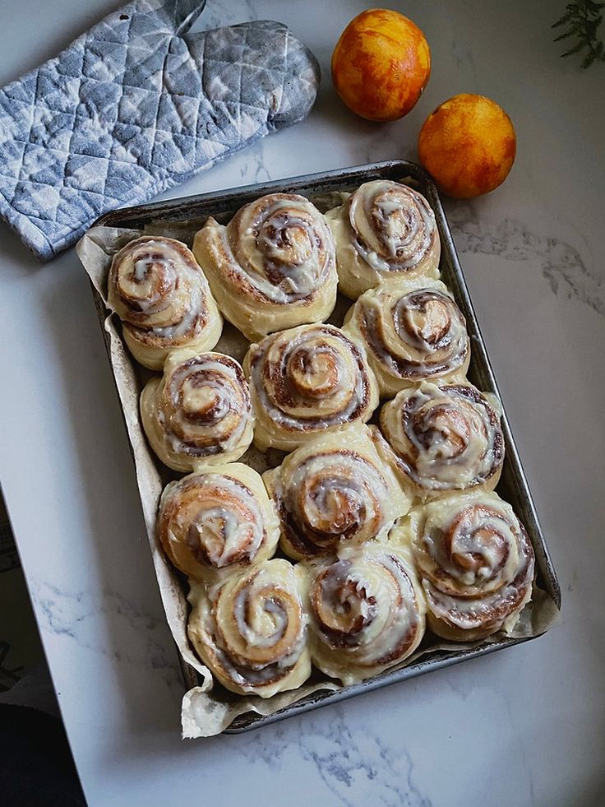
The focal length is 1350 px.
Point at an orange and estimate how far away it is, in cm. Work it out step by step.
Location: (381, 64)
Edges: (377, 119), (385, 9)
Size in the image = sqrt((385 - 377)**2 + (119 - 9)**2) = 110 px
Real size ~ 7.8 cm
Depth = focal length * real size / size in the image = 1350 * 7.8 / 110 = 95.7 cm
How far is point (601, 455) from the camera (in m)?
0.97
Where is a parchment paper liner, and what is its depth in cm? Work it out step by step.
Location: (154, 480)
Edges: (80, 242), (319, 690)
Size in the image = sqrt((319 - 80)**2 + (690 - 242)**2) = 508 px
Real size ~ 33.6 cm
Depth = focal length * real size / size in the image = 1350 * 33.6 / 508 = 89.3 cm
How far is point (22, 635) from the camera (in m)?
1.08
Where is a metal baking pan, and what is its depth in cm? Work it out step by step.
Location: (479, 373)
Edges: (282, 180), (467, 657)
Size in the image = sqrt((467 - 282)**2 + (657 - 180)**2) = 512 px
Real size ~ 35.4 cm
Depth = focal length * real size / size in the image = 1350 * 35.4 / 512 = 93.3 cm
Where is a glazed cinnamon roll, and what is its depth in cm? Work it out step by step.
Location: (470, 563)
Edges: (450, 493), (490, 633)
Size in the image = sqrt((490 - 450)**2 + (633 - 493)**2) = 146 px
Real size ~ 9.4 cm
Depth = focal length * real size / size in the image = 1350 * 9.4 / 146 = 86.9 cm
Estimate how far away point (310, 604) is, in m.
0.87
